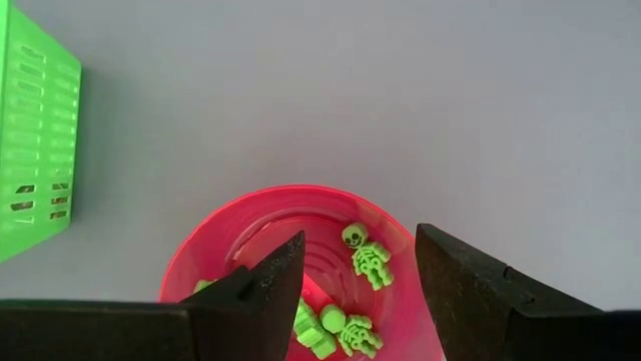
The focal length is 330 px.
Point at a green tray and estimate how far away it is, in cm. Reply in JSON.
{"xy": [41, 69], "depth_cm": 13.6}
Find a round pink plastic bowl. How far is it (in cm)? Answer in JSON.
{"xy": [241, 232], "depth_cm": 16.5}
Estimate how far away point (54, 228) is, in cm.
15.6
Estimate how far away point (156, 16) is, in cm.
17.2
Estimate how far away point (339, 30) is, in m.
0.175
